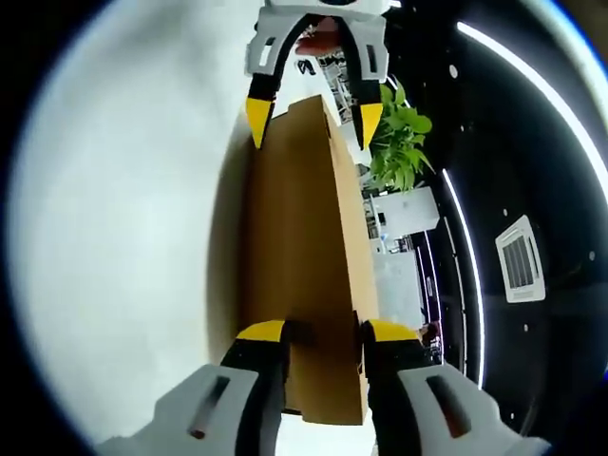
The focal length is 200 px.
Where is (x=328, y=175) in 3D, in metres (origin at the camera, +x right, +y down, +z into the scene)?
(0.007, -0.041, 0.136)

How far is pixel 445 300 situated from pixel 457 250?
1.66 m

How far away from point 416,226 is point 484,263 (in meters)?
2.21

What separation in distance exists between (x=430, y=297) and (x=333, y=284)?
6.06 metres

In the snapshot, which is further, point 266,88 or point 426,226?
point 426,226

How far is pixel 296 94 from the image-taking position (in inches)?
16.87

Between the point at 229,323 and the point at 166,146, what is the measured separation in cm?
14.3

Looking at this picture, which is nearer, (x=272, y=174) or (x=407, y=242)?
(x=272, y=174)

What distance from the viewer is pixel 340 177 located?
0.503 ft

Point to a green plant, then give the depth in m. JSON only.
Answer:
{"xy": [399, 142], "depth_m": 0.521}

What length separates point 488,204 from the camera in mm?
2489

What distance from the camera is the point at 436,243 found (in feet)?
15.87

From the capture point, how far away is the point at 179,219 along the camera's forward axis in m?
0.11

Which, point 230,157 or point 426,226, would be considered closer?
point 230,157

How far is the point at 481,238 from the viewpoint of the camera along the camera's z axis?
9.382 feet

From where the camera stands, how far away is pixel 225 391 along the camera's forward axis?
0.05 meters

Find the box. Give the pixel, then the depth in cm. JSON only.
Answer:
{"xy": [304, 275], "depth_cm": 11.8}

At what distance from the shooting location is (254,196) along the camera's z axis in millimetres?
171

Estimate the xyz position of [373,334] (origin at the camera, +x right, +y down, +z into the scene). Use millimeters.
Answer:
(28, 51, 89)
